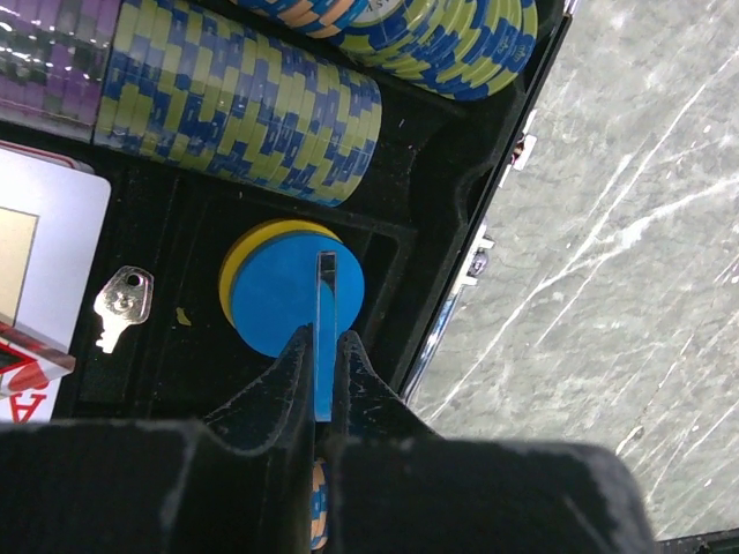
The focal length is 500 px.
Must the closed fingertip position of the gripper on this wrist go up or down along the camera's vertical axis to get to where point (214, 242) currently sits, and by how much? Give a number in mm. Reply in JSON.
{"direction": "up", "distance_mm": 30}

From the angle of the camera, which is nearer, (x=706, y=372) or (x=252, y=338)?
(x=252, y=338)

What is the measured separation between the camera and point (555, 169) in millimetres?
229

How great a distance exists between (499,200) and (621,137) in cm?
7.1

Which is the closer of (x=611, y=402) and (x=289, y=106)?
(x=289, y=106)

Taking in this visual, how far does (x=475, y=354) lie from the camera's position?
10.24 inches

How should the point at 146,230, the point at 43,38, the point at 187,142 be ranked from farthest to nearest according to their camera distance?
the point at 146,230, the point at 187,142, the point at 43,38

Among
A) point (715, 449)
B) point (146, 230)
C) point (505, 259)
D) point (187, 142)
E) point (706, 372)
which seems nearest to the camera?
point (187, 142)

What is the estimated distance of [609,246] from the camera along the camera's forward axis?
0.27 m

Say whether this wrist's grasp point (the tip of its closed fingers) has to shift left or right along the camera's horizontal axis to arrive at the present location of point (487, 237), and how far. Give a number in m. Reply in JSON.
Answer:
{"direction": "right", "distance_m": 0.065}

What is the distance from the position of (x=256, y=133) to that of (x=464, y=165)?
7.4 cm

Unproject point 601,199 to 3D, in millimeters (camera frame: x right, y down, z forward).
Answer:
(114, -39, 250)

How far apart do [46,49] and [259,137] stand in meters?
0.05

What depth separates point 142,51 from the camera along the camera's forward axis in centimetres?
10.4

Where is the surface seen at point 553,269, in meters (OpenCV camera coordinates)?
(0.094, -0.004, 0.257)

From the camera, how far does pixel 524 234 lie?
9.39 inches

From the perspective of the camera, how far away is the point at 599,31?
0.21 m

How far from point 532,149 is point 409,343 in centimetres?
10.4

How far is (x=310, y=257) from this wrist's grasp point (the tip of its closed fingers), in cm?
3.4

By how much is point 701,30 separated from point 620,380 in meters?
0.20

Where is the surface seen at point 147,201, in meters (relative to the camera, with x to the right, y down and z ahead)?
(-0.069, -0.023, 0.152)

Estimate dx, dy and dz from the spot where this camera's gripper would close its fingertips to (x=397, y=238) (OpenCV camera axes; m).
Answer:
(0.021, -0.032, 0.028)

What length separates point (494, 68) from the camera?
14.8cm

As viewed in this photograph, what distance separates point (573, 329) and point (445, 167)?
0.16m

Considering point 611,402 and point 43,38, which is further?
point 611,402

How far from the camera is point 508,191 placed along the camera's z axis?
0.22 m

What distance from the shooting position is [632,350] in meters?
0.32
